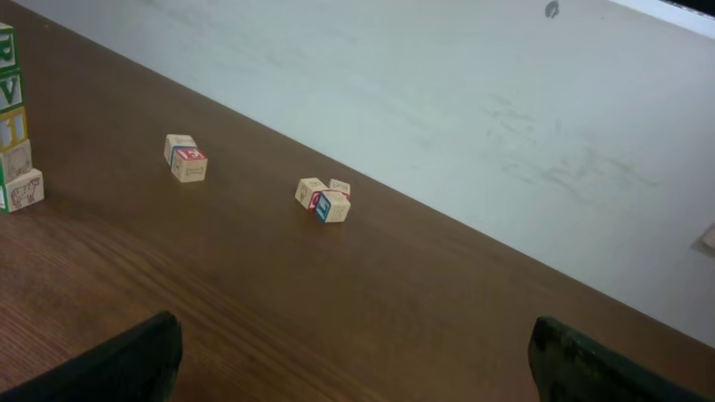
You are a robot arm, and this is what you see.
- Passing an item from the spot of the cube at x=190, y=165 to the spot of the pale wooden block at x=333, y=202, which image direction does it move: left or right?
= right
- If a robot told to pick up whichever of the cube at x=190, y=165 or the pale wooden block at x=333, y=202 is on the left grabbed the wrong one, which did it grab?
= the pale wooden block
